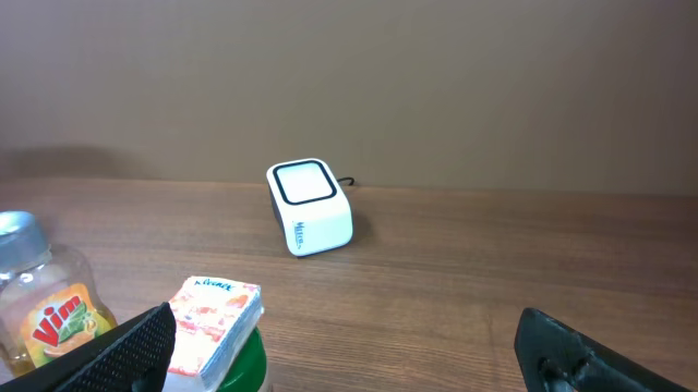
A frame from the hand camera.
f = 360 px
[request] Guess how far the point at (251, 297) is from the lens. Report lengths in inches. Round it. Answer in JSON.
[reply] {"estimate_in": 9}
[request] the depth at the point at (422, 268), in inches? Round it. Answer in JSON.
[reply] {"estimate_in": 17}
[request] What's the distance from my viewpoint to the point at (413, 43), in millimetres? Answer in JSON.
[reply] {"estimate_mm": 524}
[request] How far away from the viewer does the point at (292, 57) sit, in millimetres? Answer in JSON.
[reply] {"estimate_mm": 565}
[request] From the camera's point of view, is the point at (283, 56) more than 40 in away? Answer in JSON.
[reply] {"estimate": false}
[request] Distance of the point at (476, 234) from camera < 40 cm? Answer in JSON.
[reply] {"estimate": false}
